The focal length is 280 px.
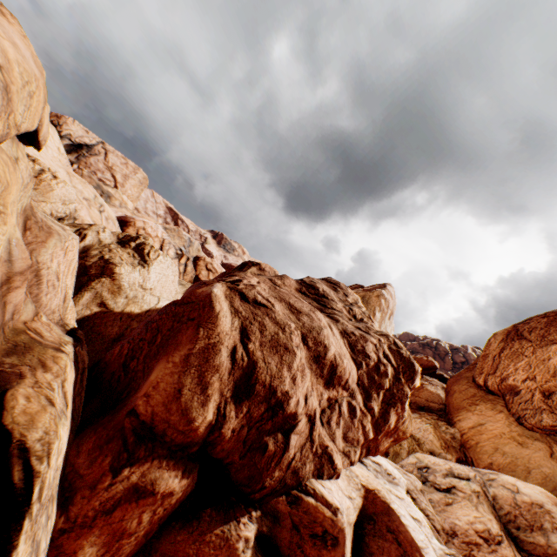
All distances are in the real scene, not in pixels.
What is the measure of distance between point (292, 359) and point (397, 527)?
685 cm

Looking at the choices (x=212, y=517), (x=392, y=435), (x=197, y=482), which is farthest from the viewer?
(x=392, y=435)

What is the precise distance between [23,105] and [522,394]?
1388 inches

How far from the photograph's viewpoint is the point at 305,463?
10.6 metres

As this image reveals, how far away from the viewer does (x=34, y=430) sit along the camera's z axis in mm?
5922

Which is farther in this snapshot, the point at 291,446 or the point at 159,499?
the point at 291,446

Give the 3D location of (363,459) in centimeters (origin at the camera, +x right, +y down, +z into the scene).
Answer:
(422, 899, 1386)

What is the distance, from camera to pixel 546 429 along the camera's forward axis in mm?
22094

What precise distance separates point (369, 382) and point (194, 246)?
4504 centimetres

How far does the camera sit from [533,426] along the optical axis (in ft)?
74.9

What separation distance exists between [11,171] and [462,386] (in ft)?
122

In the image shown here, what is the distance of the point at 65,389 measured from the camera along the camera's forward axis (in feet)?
24.8

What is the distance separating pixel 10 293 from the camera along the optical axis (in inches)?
311

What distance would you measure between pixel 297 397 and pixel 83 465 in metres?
6.91

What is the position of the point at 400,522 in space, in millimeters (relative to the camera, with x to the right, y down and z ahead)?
(4401, 8786, 10023)

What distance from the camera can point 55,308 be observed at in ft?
37.2

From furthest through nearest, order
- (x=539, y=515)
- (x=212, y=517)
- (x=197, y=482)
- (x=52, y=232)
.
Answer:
(x=539, y=515)
(x=52, y=232)
(x=197, y=482)
(x=212, y=517)

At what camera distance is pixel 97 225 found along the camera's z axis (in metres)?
21.4

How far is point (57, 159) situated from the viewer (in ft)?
101

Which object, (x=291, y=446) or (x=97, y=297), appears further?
(x=97, y=297)

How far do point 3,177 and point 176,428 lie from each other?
8.37 m

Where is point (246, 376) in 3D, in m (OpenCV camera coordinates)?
(-1.18, 3.64, 10.35)

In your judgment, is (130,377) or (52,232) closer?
(130,377)
